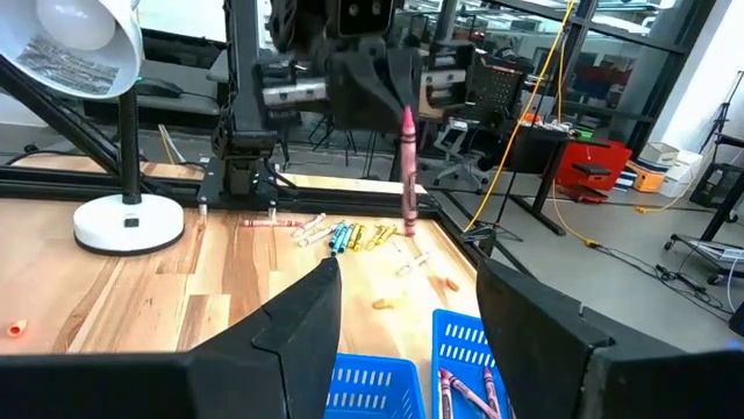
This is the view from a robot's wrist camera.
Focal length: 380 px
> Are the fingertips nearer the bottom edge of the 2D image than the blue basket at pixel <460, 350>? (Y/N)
N.
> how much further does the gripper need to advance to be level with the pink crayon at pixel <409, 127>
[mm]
Roughly 153 millimetres ahead of the tips.
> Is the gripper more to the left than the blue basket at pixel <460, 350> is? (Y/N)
Y.
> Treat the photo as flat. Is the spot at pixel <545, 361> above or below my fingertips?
In the photo, the spot at pixel <545, 361> is below the fingertips.
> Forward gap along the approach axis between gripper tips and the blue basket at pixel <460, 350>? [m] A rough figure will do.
Looks like 0.23 metres.
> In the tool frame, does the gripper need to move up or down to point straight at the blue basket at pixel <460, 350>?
It's down in the gripper's frame.
